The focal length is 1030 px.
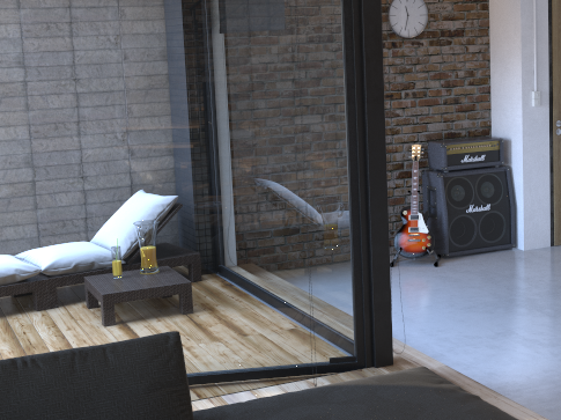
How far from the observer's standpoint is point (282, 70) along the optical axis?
4.85 meters

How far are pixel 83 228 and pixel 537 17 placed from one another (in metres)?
4.78

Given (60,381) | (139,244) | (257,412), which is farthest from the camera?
(139,244)

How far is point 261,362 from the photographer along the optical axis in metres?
5.07

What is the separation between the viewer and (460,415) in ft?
11.0

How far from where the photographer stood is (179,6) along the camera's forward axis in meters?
4.77

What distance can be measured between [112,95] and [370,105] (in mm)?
1204

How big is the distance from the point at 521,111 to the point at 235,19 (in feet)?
13.6

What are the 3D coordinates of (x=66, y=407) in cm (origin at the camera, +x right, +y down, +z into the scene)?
(-65, 60, 321)

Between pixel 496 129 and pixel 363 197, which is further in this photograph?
pixel 496 129

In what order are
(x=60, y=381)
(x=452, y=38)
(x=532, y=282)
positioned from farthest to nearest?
(x=452, y=38) → (x=532, y=282) → (x=60, y=381)

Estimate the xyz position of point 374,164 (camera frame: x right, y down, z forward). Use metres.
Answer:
(0.45, -0.22, 4.91)

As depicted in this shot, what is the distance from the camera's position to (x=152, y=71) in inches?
189

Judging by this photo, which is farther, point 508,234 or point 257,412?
point 508,234

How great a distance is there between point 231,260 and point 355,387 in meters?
1.43

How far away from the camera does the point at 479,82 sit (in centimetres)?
864

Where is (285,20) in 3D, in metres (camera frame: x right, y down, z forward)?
(0.02, -0.89, 4.81)

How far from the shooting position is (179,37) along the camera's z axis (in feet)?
15.7

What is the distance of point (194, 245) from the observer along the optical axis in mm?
4949

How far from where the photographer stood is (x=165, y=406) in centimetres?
332

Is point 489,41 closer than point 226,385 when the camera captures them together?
No

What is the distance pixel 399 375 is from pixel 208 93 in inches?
68.4

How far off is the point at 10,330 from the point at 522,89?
4.88 meters
